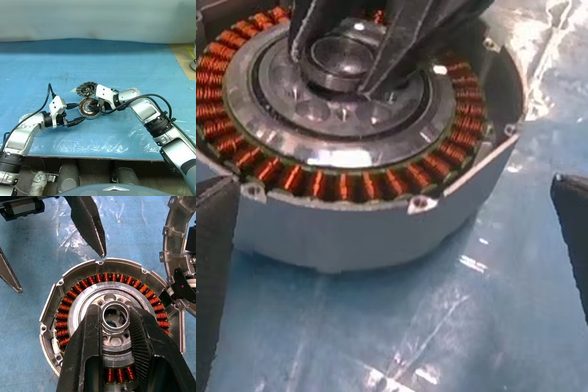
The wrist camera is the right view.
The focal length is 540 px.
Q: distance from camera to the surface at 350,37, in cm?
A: 13.3 cm
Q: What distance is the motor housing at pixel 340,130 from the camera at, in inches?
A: 4.6 in
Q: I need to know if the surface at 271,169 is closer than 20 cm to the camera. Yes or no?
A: Yes
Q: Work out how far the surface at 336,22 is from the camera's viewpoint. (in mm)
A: 134 mm
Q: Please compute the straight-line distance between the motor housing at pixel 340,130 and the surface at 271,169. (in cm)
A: 1.8 cm
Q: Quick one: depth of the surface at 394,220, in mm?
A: 108 mm
